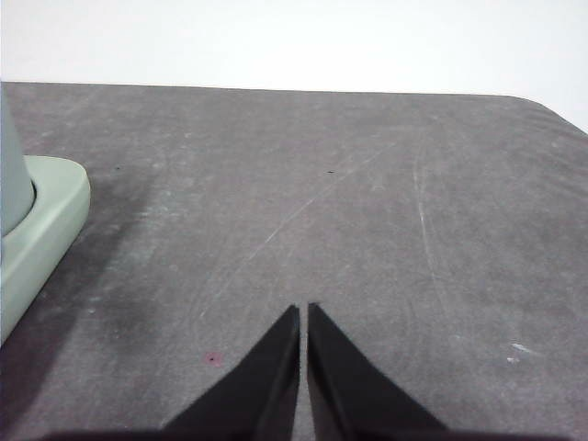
Let me know the depth of the spot at pixel (51, 241). (Unit: cm)
=> 26.1
What depth would a depth sensor at the camera report for the spot at pixel (569, 273) (cm)?
=> 32.6
In three-dimensional space, how far apart are the spot at pixel (51, 241) and the spot at pixel (188, 47) (cm)?
=> 47.4
I want the one farther from the camera, the spot at pixel (32, 420) or the spot at pixel (435, 310).
=> spot at pixel (435, 310)
Who's farther from the camera here, the spot at pixel (130, 278) or the spot at pixel (188, 47)?
=> spot at pixel (188, 47)
What is the depth value of the spot at pixel (503, 341) (cm)?
=> 26.7
what is distance between the spot at pixel (435, 310) and the spot at pixel (503, 341)
(Unit: cm)
=> 4.4
How far apart, point to point, are the spot at pixel (32, 420) and the spot at pixel (569, 273) (cm)?
=> 37.0
